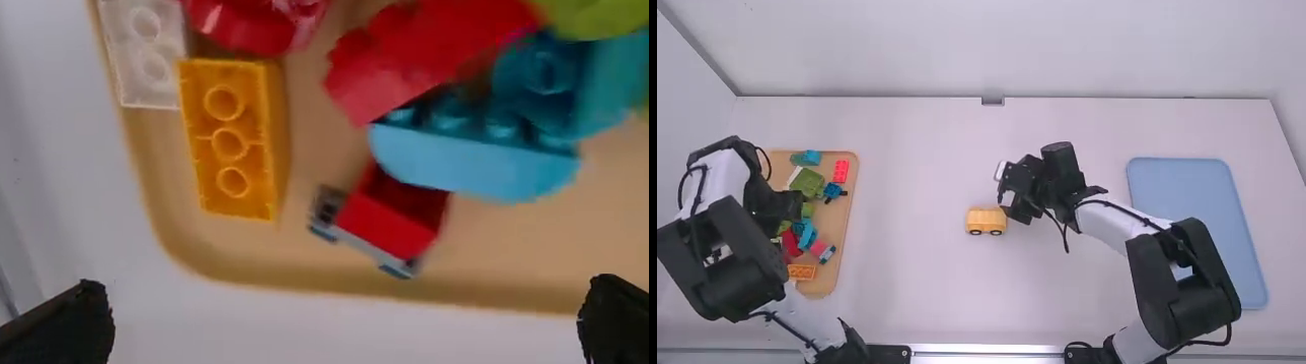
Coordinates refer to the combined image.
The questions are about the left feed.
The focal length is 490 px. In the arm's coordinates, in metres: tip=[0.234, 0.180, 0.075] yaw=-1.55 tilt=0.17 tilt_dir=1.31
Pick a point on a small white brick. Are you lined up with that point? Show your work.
Small white brick: pixel (140, 51)
Spot straight below the gripper: (384, 147)
Error right in the picture: about -0.095 m
Error up in the picture: about 0.023 m
Picture right, in the arm's axes = (cos(yaw), sin(yaw)) = (cos(-1.55), sin(-1.55)) = (0.021, -1.000)
Picture up, in the arm's axes = (-sin(yaw), cos(yaw)) = (1.000, 0.021)
Move = error right * picture right + error up * picture up = -0.095 * (0.021, -1.000) + 0.023 * (1.000, 0.021) = (0.021, 0.095) m
Goal = tip + move = (0.234, 0.180) + (0.021, 0.095) = (0.255, 0.275) m
Length of the move = sqrt(0.021^2 + 0.095^2) = 0.097 m
Lined up (within 0.02 m)? 0.097 >= 0.02, so no
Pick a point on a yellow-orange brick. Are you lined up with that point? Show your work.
Yellow-orange brick: pixel (233, 138)
Spot straight below the gripper: (384, 147)
Error right in the picture: about -0.058 m
Error up in the picture: about -0.008 m
Picture right, in the arm's axes = (cos(yaw), sin(yaw)) = (cos(-1.55), sin(-1.55)) = (0.021, -1.000)
Picture up, in the arm's axes = (-sin(yaw), cos(yaw)) = (1.000, 0.021)
Move = error right * picture right + error up * picture up = -0.058 * (0.021, -1.000) + (-0.008) * (1.000, 0.021) = (-0.009, 0.058) m
Goal = tip + move = (0.234, 0.180) + (-0.009, 0.058) = (0.225, 0.238) m
Length of the move = sqrt((-0.009)^2 + 0.058^2) = 0.059 m
Lined up (within 0.02 m)? 0.059 >= 0.02, so no
